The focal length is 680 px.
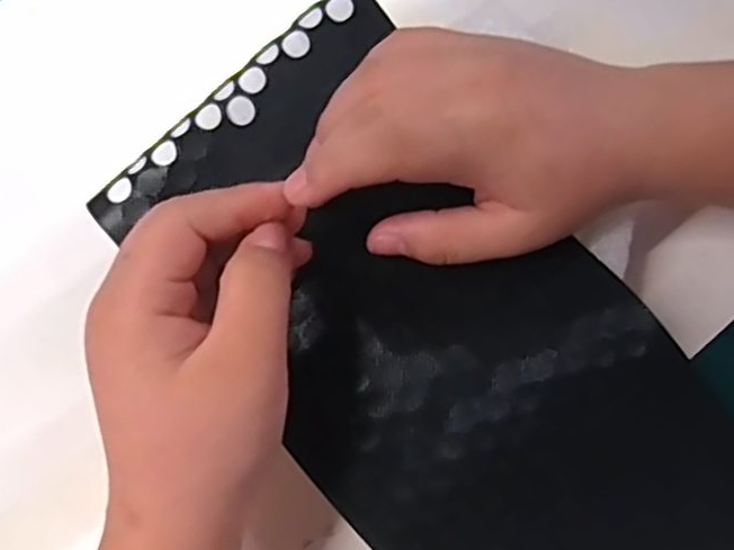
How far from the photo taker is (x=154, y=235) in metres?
0.21

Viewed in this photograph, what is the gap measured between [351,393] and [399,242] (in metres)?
0.06

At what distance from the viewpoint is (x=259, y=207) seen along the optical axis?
0.22 metres

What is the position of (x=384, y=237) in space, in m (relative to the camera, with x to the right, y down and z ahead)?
(0.007, -0.013, 0.246)

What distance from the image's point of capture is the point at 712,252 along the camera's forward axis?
0.29m

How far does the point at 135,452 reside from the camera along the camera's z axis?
195mm

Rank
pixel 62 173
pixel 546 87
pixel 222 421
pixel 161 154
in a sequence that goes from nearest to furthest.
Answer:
pixel 222 421 → pixel 546 87 → pixel 161 154 → pixel 62 173

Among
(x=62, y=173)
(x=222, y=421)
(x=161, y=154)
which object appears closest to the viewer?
(x=222, y=421)

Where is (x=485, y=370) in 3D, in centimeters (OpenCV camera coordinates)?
(4.4, 3.5, 24.4)

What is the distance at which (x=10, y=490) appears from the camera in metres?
0.28

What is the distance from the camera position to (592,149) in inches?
8.76

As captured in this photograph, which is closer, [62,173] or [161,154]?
[161,154]

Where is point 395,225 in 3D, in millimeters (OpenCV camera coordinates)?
(11, -17, 244)

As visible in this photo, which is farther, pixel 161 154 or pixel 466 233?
pixel 161 154

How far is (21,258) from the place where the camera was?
1.044 feet

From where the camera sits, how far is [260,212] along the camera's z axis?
0.22m

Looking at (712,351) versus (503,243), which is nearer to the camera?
(503,243)

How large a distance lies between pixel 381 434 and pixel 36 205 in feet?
0.68

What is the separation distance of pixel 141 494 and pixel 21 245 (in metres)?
0.17

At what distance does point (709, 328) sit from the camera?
0.28 m

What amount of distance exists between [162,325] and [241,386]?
29 mm

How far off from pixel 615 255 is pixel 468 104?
9.0 centimetres

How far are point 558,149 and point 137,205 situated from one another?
6.08 inches
